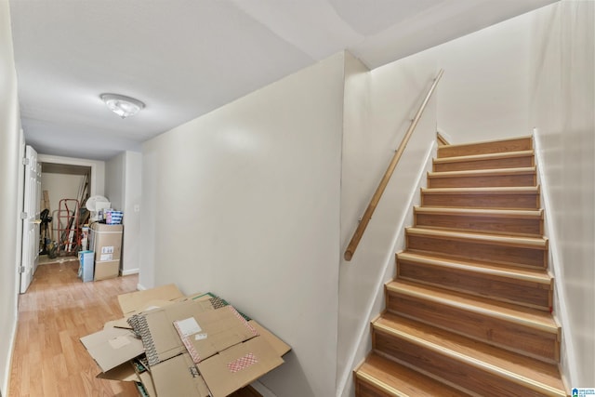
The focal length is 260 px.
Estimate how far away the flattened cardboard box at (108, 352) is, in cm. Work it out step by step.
Edge pixels: (90, 356), (136, 335)
Physical size ≈ 31.2 cm
Apparent size = √((136 − 90)² + (356 − 335)²) = 51 px
Depth = focal length × physical size ÷ apparent size = 260 × 31.2 ÷ 51 = 159.1 cm
